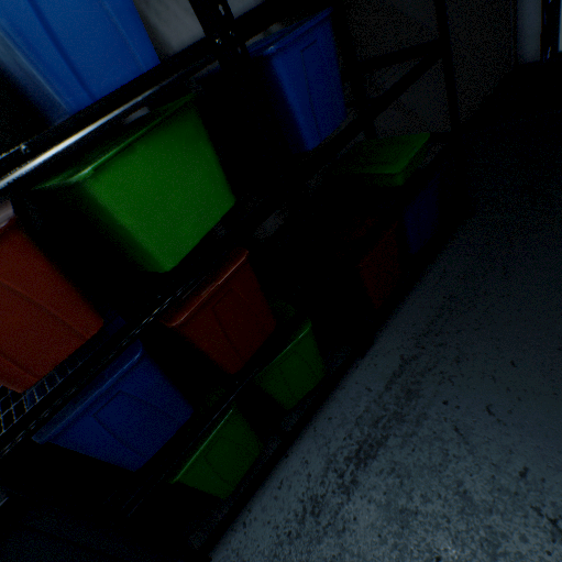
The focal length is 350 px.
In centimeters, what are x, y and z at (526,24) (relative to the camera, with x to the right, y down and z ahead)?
(234, -243, 340)

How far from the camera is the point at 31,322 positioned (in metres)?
0.92

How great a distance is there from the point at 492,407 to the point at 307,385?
781 mm

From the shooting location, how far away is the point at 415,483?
1.31 metres

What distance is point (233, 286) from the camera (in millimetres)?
1223

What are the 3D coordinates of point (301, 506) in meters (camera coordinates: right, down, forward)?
(0.09, 0.93, 1.42)

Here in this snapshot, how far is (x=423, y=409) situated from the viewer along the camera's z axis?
150cm

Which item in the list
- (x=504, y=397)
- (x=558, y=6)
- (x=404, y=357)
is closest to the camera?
(x=504, y=397)

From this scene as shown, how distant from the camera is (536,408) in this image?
132cm

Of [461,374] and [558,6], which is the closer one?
[461,374]

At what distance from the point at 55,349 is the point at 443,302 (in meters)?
1.74

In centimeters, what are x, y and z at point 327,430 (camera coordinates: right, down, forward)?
(22, 70, 162)

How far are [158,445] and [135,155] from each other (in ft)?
3.14

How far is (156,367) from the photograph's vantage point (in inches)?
45.2

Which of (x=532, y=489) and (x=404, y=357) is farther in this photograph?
(x=404, y=357)

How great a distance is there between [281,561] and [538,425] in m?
1.10

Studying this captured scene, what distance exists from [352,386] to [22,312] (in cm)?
138

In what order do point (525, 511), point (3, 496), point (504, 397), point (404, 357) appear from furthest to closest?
1. point (404, 357)
2. point (504, 397)
3. point (525, 511)
4. point (3, 496)

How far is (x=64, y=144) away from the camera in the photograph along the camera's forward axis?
830 mm

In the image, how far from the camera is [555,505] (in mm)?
1092

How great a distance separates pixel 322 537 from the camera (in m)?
1.31

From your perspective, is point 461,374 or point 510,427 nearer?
point 510,427

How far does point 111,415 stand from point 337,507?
0.93m
